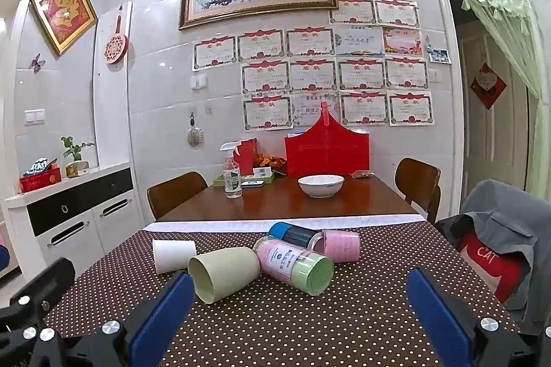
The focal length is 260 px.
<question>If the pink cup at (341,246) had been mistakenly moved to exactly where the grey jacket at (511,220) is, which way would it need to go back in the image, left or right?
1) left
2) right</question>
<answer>1</answer>
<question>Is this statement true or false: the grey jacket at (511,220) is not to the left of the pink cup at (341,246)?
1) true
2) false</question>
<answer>1</answer>
